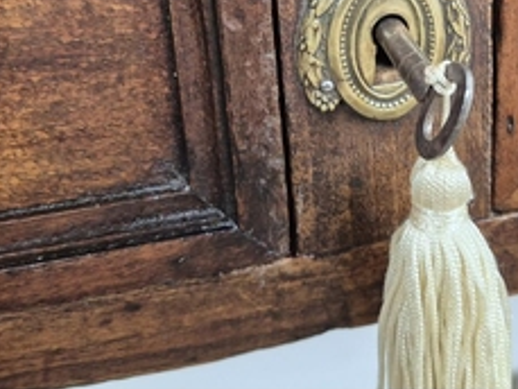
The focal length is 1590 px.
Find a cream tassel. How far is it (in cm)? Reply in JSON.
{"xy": [442, 292], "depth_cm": 40.4}
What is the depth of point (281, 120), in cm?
40.6
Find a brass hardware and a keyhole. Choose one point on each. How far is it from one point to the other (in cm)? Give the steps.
Brass hardware: pixel (369, 5), depth ≈ 39.8 cm
Keyhole: pixel (385, 62), depth ≈ 41.2 cm
Gap across the image ≈ 1.5 cm
Depth gap = 41.2 - 39.8 = 1.4 cm
Total distance = √(gap across the image² + depth gap²) = √(1.5² + 1.4²) = 2.1 cm
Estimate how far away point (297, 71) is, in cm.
40.2
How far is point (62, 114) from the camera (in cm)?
38.9
